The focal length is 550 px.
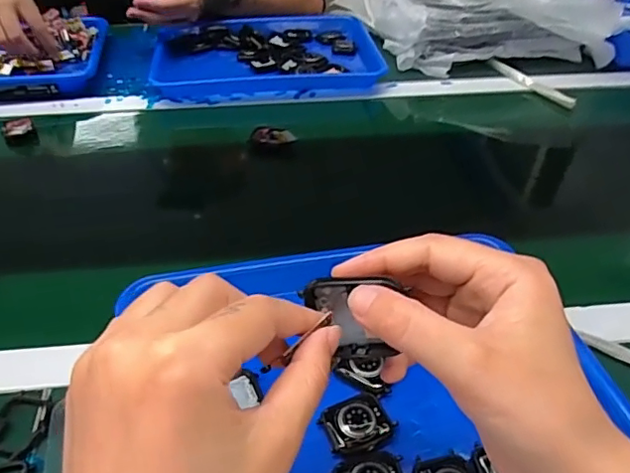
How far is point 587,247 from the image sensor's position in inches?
31.74

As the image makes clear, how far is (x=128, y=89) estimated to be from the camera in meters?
0.770

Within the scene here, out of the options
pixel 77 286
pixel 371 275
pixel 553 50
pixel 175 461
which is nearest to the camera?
pixel 175 461

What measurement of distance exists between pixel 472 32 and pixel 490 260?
2.112 feet

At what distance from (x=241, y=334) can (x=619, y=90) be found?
79.1 centimetres

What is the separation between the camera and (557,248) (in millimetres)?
838

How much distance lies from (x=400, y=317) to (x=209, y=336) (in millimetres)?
73

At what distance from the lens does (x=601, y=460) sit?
0.200 m

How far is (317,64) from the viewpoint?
0.793 meters

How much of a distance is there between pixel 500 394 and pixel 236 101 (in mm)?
628

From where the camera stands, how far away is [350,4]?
932mm

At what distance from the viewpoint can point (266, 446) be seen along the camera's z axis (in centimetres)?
17.6

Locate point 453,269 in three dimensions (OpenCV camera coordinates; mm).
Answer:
(57, 14, 232)

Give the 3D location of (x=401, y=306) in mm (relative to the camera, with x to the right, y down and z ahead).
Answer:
(32, 26, 206)

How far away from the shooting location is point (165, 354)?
0.158 m

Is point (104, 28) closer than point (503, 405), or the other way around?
point (503, 405)

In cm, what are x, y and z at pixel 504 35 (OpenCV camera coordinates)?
(26.4, -28.0, 79.7)

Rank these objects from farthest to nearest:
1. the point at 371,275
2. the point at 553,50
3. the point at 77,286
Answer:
the point at 553,50 → the point at 77,286 → the point at 371,275

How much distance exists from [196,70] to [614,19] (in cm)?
58.2

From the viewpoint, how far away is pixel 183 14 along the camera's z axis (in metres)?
0.822

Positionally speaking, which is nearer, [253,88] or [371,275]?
[371,275]

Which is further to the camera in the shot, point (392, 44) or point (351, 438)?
point (392, 44)

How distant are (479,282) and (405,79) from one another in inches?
24.78
